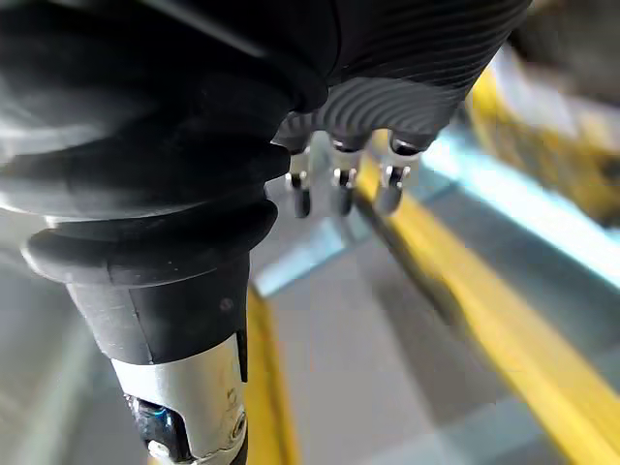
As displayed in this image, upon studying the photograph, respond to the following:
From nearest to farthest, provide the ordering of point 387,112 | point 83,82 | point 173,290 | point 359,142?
point 83,82, point 173,290, point 387,112, point 359,142

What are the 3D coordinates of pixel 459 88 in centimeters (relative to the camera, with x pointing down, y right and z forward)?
(-3.9, 3.9, 7.3)

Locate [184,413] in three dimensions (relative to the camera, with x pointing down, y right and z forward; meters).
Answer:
(0.041, -0.029, 0.072)

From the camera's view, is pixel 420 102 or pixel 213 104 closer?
pixel 213 104

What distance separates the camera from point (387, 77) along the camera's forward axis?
67 millimetres

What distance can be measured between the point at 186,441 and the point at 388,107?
0.10 meters

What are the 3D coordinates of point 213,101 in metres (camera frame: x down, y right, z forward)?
(-0.023, -0.014, 0.047)

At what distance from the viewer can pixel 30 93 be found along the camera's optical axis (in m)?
0.04

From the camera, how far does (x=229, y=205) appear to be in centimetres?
6.2

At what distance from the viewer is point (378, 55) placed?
0.06 m

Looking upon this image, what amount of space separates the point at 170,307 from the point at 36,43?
0.04 meters

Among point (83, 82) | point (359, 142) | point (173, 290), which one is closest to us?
point (83, 82)

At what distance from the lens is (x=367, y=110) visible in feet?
0.26

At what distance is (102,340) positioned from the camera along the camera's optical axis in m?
0.07

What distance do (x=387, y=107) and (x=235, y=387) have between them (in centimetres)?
8.6

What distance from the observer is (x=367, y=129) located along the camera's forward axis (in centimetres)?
8.9

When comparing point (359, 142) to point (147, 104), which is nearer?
point (147, 104)

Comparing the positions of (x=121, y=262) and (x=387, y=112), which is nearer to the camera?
(x=121, y=262)

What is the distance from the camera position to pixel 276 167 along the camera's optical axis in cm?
6.3

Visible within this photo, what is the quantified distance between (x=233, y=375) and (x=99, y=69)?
71mm

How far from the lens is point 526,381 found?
0.37 m

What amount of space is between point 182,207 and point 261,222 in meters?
0.02

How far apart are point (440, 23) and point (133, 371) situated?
95 mm
